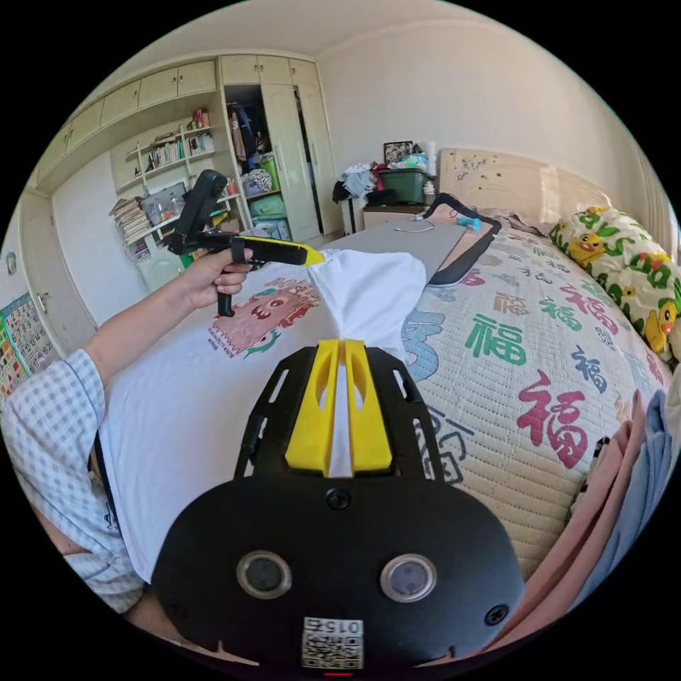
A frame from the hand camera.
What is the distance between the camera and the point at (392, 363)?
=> About 9.6 cm
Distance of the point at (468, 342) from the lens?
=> About 22.8 cm
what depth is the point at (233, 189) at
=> About 138.9 cm
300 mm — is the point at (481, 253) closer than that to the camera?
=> No
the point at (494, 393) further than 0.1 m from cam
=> Yes
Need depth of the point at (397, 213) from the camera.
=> About 131.3 cm
